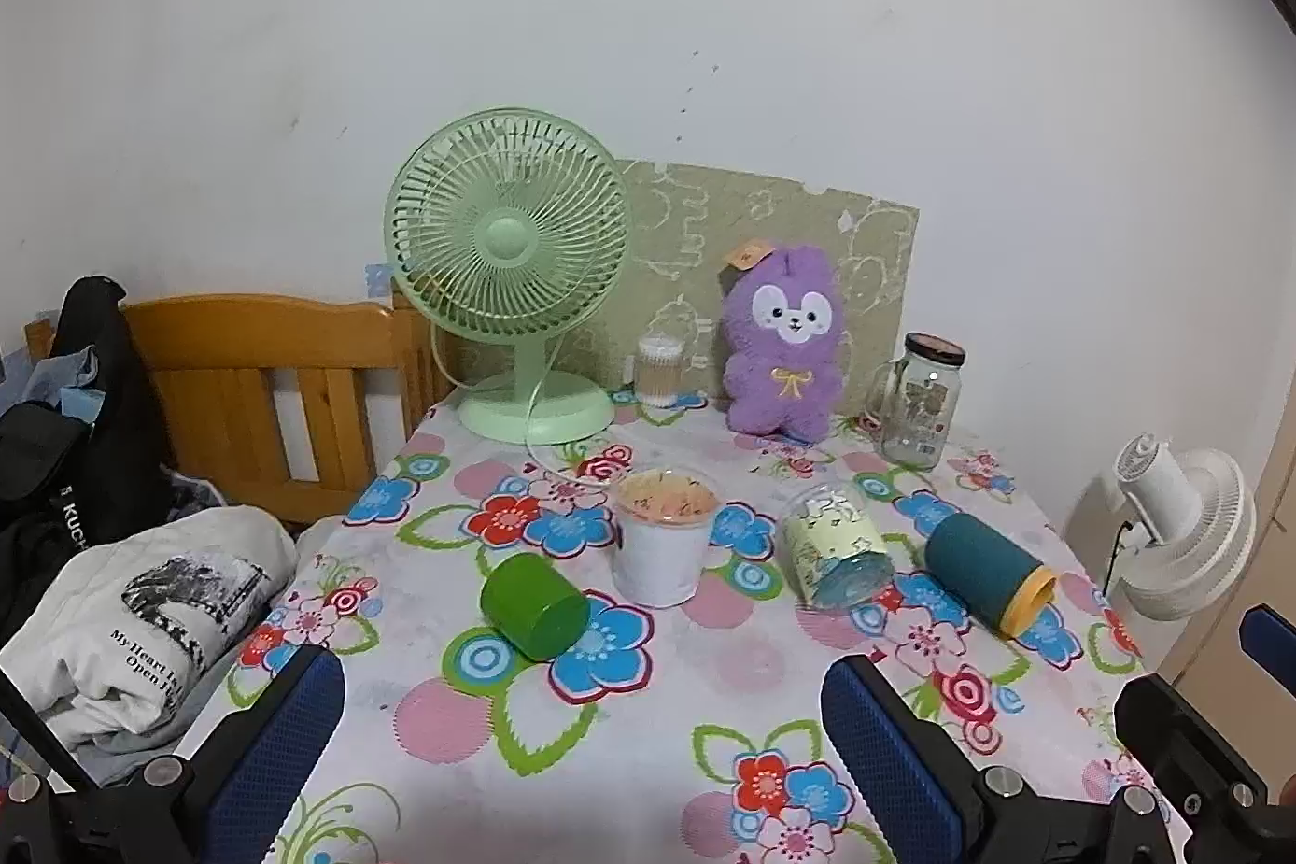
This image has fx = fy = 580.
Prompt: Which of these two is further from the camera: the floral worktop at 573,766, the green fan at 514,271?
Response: green fan

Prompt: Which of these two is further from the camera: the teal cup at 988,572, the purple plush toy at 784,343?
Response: purple plush toy

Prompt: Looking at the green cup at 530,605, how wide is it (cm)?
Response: 6.6

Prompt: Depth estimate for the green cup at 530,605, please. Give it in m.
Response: 0.320

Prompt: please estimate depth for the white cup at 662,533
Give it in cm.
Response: 34.9

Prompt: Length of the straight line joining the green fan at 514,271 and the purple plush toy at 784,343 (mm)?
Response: 298

